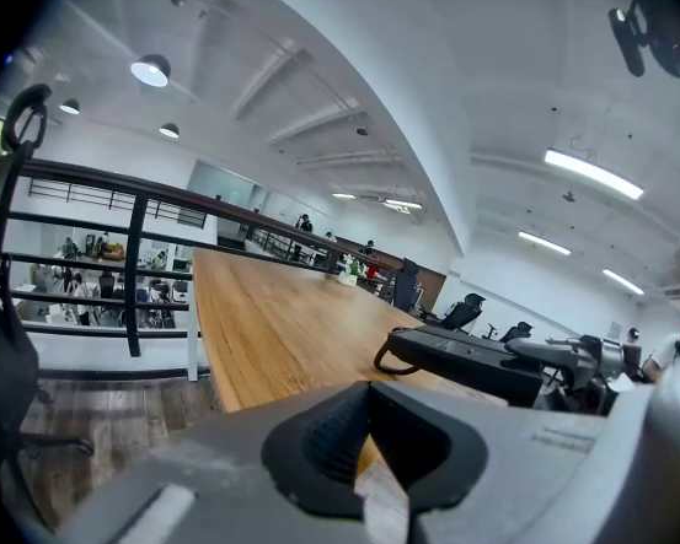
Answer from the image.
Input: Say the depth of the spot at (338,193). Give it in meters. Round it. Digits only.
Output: 6.7
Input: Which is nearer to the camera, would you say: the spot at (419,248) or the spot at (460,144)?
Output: spot at (460,144)
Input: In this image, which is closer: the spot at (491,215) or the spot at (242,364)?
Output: spot at (242,364)
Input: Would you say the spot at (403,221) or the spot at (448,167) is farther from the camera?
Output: spot at (403,221)
